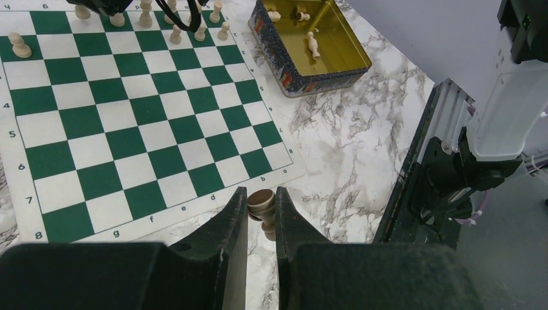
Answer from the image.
**Could you estimate how far the spot at (30,62) is from the camera?**
0.324 m

**Please tell me the depth of the spot at (263,161) as seen from the camera.**
0.399 m

**the depth at the spot at (64,62)?**
0.340 m

**does the spot at (60,105) sit further than 0.6 m away from the lens
Reply YES or NO.**
NO

**Compute the norm of the vector from the spot at (349,88) to the spot at (60,105).**
0.452 m

**What's the depth to the spot at (349,88)?**
0.538 m

**Calculate the distance from the spot at (64,62) to the spot at (30,62).**
0.032 m

**what is distance between the spot at (327,40) and the spot at (263,161)**
0.317 m

